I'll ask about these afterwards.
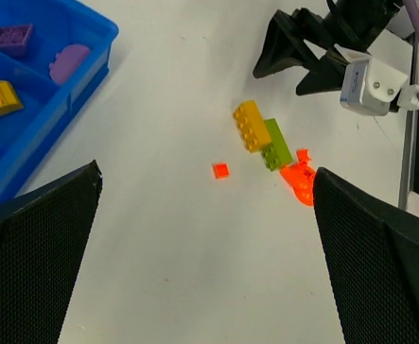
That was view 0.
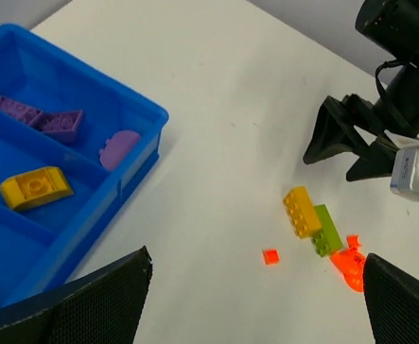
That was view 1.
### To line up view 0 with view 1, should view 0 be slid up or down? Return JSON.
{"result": "down"}

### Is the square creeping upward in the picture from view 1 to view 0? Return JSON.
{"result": "yes"}

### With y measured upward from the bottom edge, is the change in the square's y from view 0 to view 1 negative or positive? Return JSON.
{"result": "negative"}

